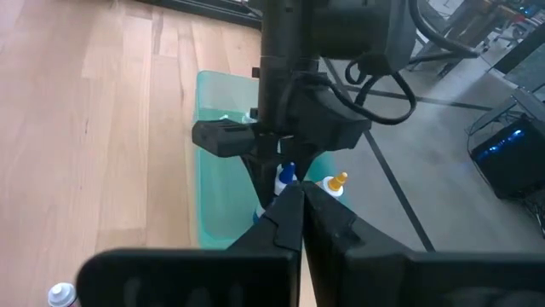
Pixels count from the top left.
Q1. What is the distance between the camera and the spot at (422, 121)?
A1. ~259 cm

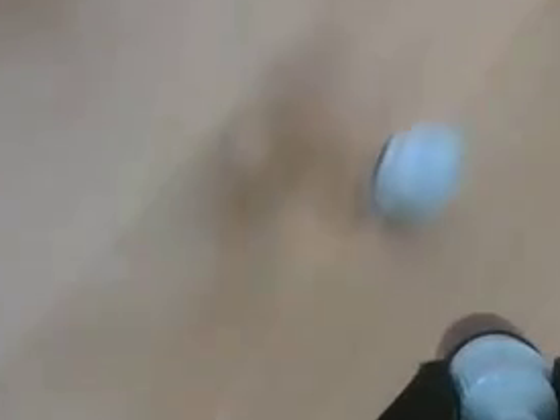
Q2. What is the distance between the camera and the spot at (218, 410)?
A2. ~18 cm

